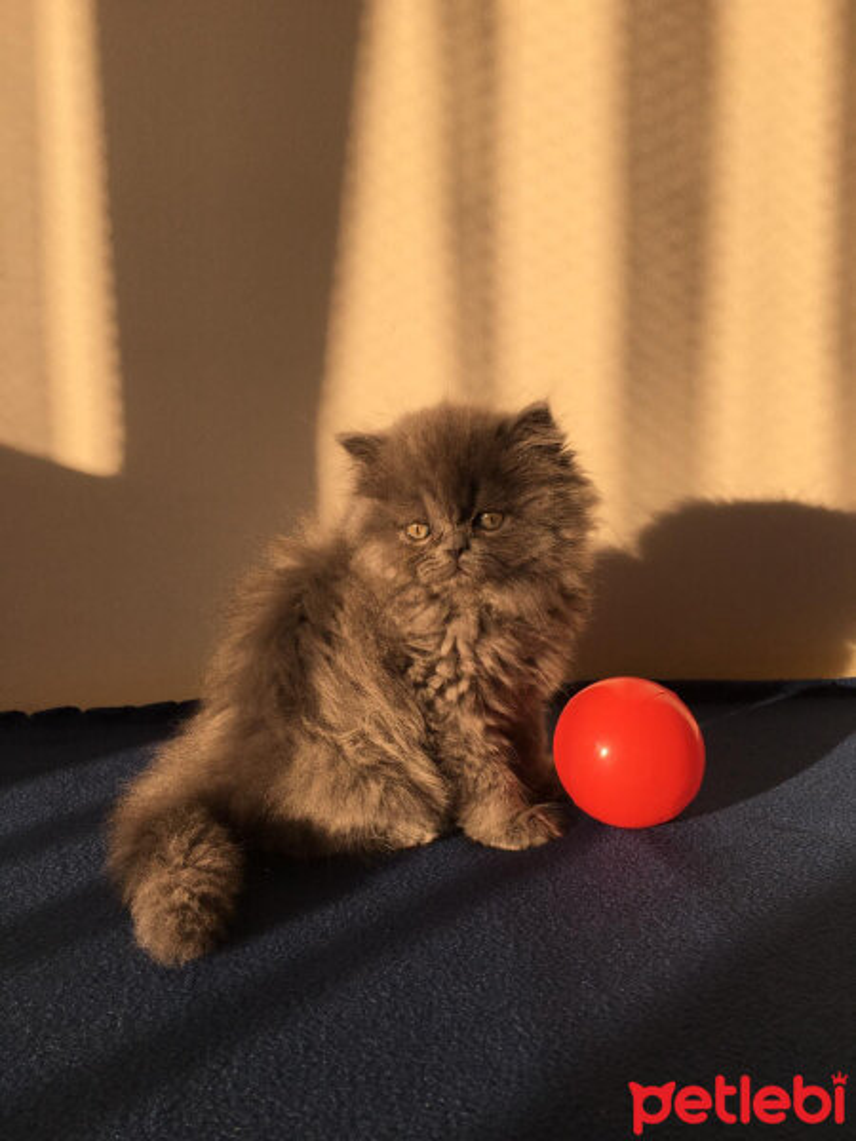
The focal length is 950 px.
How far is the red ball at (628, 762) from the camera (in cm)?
43.4
